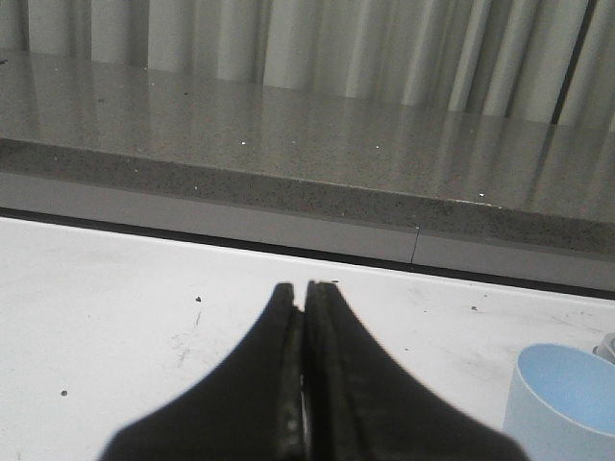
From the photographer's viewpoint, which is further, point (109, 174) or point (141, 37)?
point (141, 37)

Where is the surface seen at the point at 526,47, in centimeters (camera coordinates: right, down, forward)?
(49.6, -36.9, 108.3)

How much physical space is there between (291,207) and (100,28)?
855 mm

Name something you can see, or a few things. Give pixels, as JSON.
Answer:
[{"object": "cup", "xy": [561, 403]}]

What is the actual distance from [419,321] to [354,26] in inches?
31.59

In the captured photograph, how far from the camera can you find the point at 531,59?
1.09 m

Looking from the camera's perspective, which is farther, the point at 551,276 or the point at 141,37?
the point at 141,37

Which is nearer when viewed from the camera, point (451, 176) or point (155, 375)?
point (155, 375)

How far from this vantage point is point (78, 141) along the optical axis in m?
0.55

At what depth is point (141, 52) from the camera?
116.2 cm

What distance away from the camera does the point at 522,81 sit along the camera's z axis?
1112mm

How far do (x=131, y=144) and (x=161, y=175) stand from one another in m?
0.07

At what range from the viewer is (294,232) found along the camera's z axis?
1.807ft

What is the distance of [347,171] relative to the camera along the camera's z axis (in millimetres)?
568

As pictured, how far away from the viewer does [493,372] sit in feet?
1.33

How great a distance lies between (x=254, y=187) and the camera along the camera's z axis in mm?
528

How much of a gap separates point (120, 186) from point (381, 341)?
0.34 metres

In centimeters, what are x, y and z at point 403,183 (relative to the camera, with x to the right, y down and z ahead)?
(11.1, -3.0, 55.0)
